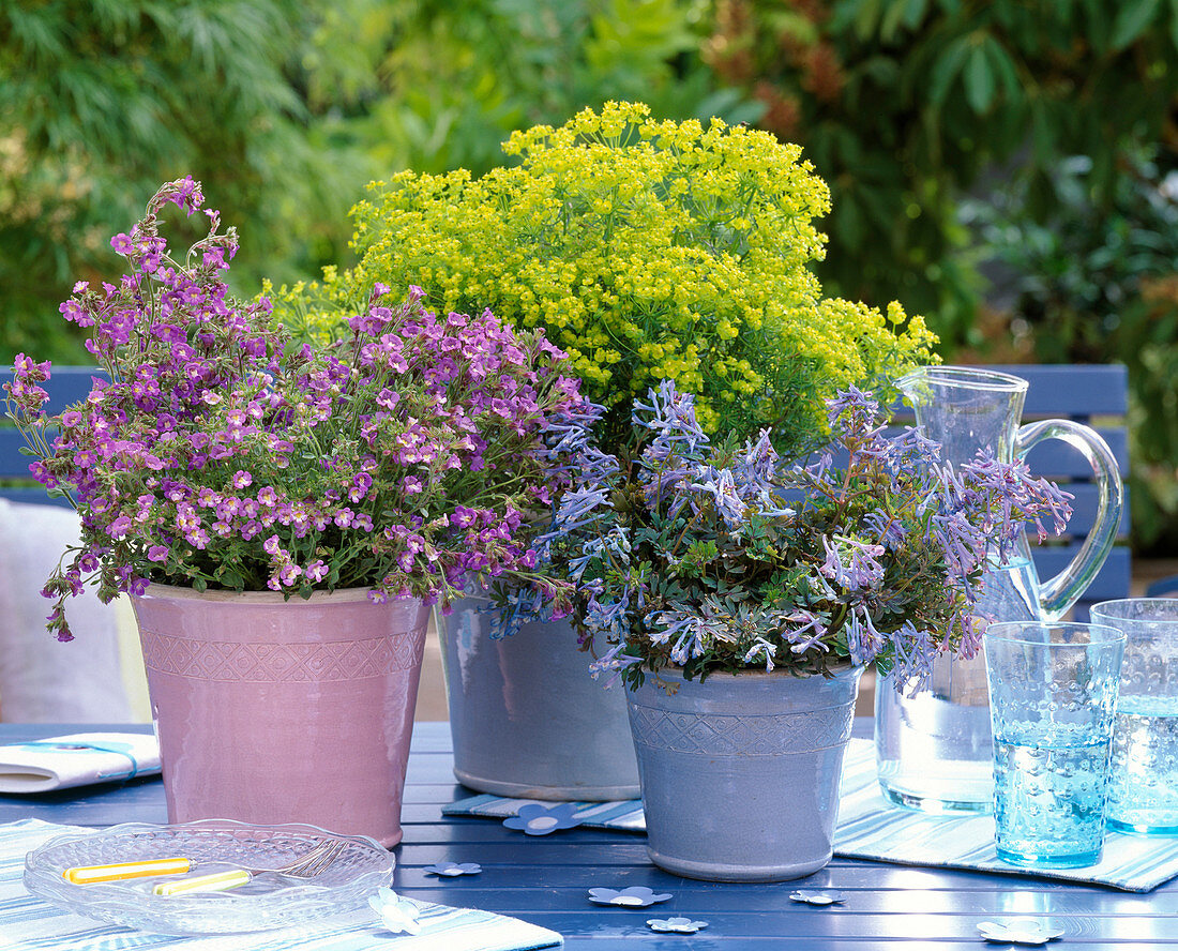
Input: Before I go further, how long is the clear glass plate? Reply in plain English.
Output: The estimate for the length of the clear glass plate is 18.5 centimetres.
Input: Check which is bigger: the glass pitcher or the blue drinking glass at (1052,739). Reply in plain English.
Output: When sizing up the glass pitcher and the blue drinking glass at (1052,739), the larger one is the glass pitcher.
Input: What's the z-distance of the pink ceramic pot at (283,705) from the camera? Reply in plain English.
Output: The camera sees the pink ceramic pot at (283,705) at a depth of 111.3 centimetres.
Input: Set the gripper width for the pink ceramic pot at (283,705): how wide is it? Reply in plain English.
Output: The pink ceramic pot at (283,705) is roughly 14.8 centimetres across.
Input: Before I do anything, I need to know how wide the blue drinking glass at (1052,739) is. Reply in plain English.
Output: Measured across, the blue drinking glass at (1052,739) comes to 6.2 centimetres.
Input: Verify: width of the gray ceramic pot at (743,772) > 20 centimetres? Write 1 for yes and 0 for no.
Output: 0
